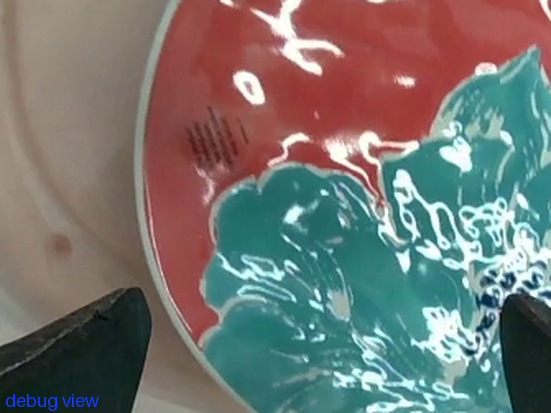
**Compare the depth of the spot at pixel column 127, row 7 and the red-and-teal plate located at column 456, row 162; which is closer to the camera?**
red-and-teal plate located at column 456, row 162

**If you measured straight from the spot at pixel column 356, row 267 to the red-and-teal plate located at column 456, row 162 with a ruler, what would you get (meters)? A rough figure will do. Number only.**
0.05

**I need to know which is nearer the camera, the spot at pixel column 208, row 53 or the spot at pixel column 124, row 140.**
spot at pixel column 208, row 53

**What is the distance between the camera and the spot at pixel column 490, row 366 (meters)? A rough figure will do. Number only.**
0.20

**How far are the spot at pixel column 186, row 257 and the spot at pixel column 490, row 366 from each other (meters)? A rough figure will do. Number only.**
0.10

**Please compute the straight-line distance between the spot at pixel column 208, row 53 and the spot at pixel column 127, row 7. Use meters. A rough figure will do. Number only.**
0.06

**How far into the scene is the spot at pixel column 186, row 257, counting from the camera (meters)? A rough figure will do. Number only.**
0.20

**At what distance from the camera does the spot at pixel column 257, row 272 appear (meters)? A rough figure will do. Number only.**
0.20

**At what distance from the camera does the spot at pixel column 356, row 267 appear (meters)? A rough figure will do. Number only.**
0.20

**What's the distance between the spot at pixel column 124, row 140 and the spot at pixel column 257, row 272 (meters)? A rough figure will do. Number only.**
0.08

